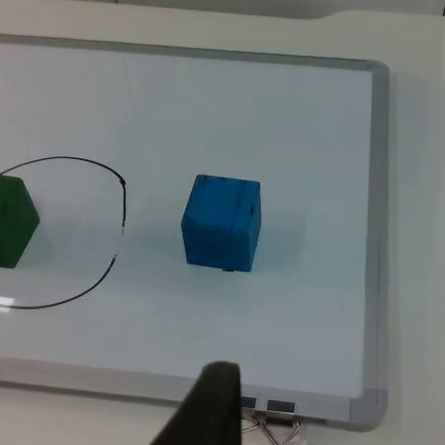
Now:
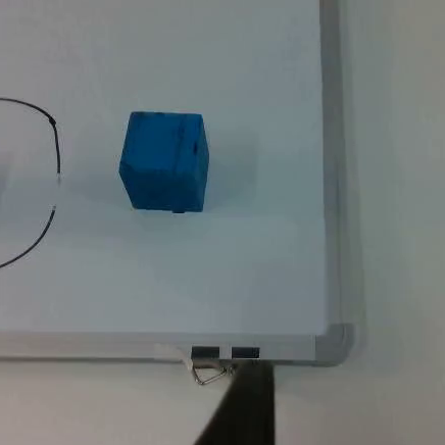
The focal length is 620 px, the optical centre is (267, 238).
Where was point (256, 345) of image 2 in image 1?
[292, 400]
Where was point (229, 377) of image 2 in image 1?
[262, 430]
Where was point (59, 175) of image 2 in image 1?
[123, 227]
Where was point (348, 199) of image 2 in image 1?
[390, 275]
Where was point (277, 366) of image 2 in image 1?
[310, 427]
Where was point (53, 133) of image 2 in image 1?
[122, 191]
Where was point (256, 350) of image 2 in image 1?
[292, 405]
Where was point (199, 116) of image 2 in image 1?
[258, 183]
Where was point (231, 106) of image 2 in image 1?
[285, 183]
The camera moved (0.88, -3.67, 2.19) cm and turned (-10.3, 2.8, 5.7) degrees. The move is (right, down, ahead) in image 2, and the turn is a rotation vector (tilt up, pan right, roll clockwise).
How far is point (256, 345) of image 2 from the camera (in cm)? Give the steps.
Same point in image 1: (292, 400)
Lens distortion: small
With the camera's turn undone = (292, 400) rotated by (10.3, -2.8, -5.7) degrees = (271, 283)
Disparity in y = 283 - 345 = -62 px
Pixels from centre = 283 - 238 = 45 px
Depth = (focal length * move down - pixels from centre * move ahead) / disparity = (620 * (-3.67) - 45 * 2.19) / (-62) = (-2275.4 - 98.55) / (-62) = -2373.95 / (-62) = 38.3 cm
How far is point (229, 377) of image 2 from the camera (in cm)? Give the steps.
Same point in image 1: (262, 430)
Lens distortion: small
With the camera's turn undone = (262, 430) rotated by (10.3, -2.8, -5.7) degrees = (245, 314)
Disparity in y = 314 - 377 = -63 px
Pixels from centre = 314 - 238 = 76 px
Depth = (focal length * move down - pixels from centre * move ahead) / disparity = (620 * (-3.67) - 76 * 2.19) / (-63) = (-2275.4 - 166.44) / (-63) = -2441.84 / (-63) = 38.8 cm
